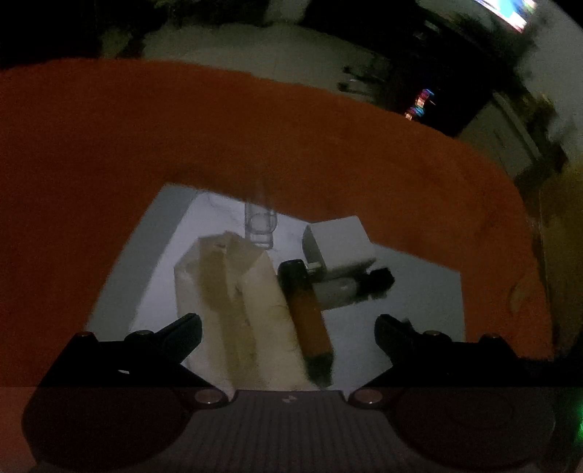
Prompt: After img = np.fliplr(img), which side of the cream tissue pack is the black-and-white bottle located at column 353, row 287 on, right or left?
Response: left

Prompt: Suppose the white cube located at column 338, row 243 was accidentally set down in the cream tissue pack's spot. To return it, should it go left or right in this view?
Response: right

